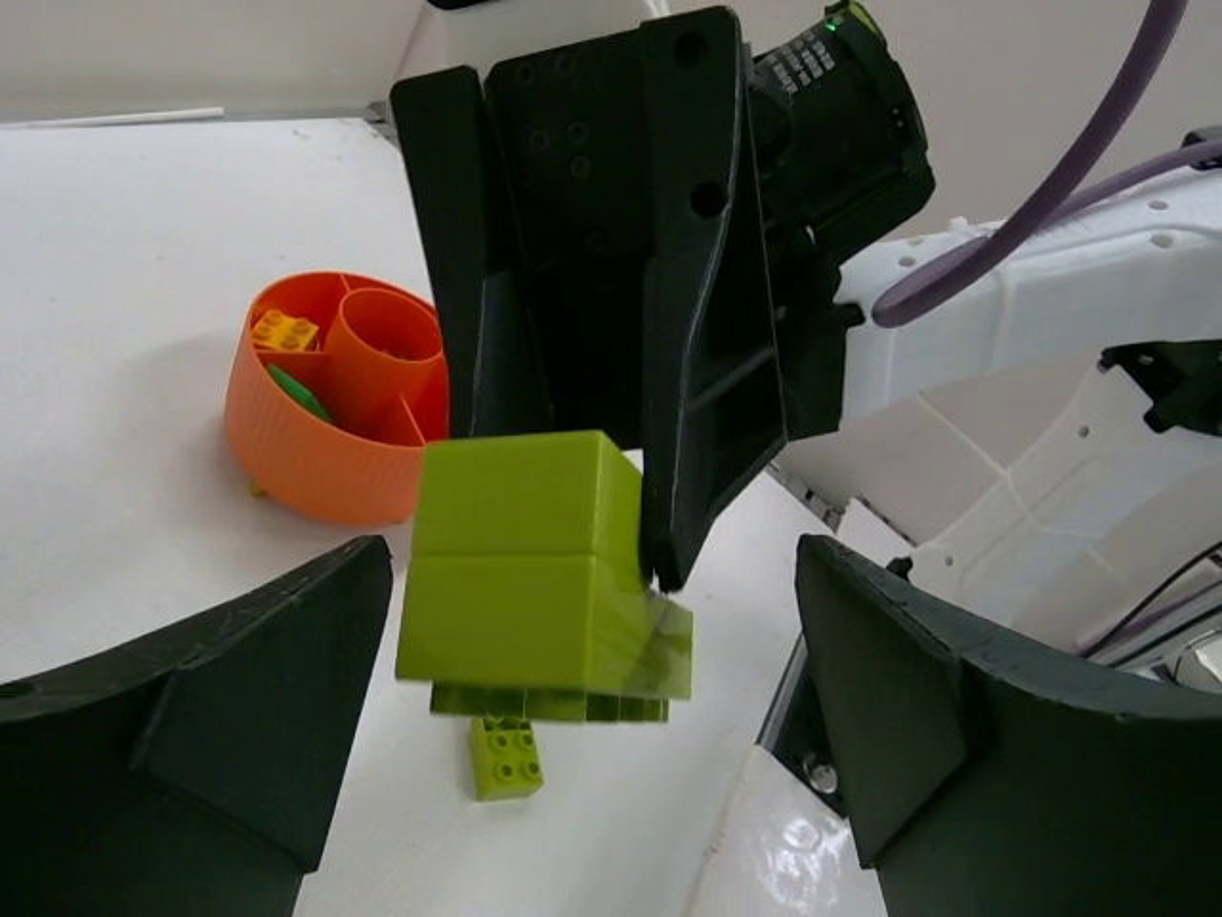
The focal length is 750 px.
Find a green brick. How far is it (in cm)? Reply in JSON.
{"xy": [506, 768], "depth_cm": 40.4}
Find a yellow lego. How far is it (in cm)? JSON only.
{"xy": [277, 333], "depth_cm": 43.2}
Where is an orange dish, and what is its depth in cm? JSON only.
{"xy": [375, 363], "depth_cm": 41.2}
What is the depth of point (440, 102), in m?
0.17
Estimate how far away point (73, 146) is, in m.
0.56
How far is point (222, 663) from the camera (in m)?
0.09
